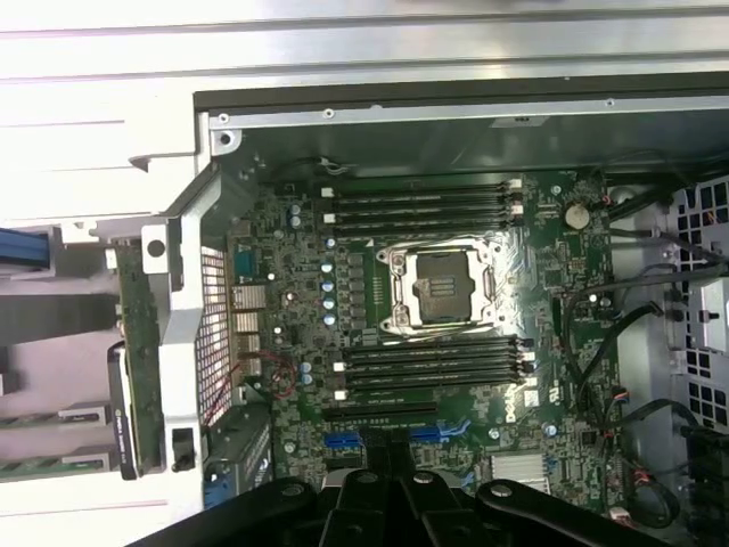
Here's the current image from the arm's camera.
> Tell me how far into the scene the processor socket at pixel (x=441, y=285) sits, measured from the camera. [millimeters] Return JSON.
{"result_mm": 361}
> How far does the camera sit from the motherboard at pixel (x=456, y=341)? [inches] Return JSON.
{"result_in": 14.2}
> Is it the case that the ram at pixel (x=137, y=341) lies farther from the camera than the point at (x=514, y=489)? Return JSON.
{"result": true}
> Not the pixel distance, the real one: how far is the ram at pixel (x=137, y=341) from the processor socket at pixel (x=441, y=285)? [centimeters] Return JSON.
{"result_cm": 22.8}
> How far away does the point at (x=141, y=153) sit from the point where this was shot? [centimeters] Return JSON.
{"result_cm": 21.2}
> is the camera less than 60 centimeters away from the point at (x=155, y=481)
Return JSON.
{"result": true}
